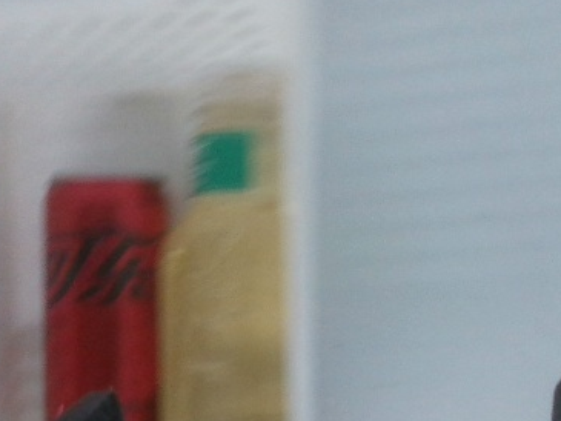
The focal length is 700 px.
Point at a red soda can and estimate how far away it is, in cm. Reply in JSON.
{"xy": [108, 343], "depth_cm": 30.3}
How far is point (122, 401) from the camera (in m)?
0.301
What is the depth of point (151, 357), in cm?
31.0
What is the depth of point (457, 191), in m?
0.360
